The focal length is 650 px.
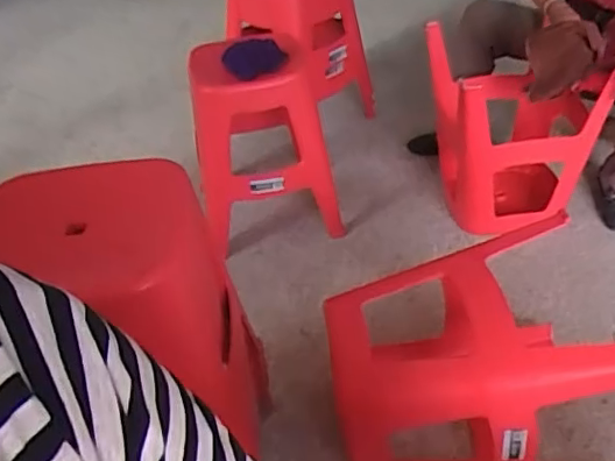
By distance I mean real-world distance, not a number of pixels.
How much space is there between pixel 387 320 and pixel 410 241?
1.052ft

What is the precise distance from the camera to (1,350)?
223mm

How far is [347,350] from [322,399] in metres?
0.312

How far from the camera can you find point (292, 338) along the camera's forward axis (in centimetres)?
155.6

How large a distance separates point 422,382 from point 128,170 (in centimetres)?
55.2

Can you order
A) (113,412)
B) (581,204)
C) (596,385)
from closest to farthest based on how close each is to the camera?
(113,412) < (596,385) < (581,204)

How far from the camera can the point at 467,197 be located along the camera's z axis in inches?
72.90

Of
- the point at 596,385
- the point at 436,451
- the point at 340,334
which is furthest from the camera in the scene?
the point at 436,451

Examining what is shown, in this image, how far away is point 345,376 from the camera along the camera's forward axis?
1.073 metres

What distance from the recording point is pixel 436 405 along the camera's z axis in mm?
1021

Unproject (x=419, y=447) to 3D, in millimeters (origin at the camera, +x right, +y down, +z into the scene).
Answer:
(219, 423, 1266)

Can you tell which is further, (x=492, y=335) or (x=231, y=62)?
(x=231, y=62)

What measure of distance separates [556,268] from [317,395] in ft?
2.308

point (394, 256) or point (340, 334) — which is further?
point (394, 256)

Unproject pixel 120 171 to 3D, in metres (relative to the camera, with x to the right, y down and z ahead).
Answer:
(-0.274, -0.086, 0.952)

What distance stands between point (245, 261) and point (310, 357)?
369mm

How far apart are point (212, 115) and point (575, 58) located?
86.0 cm

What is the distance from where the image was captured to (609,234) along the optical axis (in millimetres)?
1680

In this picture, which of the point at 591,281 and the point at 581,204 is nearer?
the point at 591,281

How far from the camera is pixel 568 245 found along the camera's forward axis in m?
1.691

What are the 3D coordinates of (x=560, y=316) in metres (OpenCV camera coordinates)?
(0.583, 0.197, 1.496)

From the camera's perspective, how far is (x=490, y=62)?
1.833 meters

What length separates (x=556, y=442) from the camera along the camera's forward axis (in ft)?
4.098
